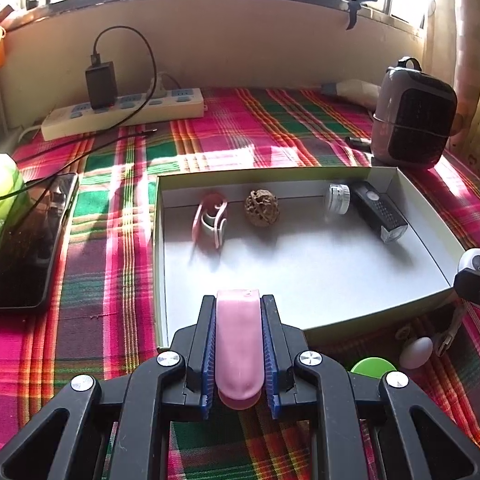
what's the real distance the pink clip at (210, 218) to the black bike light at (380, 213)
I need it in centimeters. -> Roughly 14.6 centimeters.
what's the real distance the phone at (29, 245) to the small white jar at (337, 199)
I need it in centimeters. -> Roughly 26.9 centimeters.
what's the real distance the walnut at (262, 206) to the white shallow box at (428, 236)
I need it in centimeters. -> Roughly 16.3 centimeters.
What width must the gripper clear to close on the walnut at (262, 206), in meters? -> Roughly 0.026 meters.
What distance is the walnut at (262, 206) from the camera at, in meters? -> Roughly 0.217 meters.
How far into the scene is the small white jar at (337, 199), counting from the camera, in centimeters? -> Roughly 23.3 centimeters.
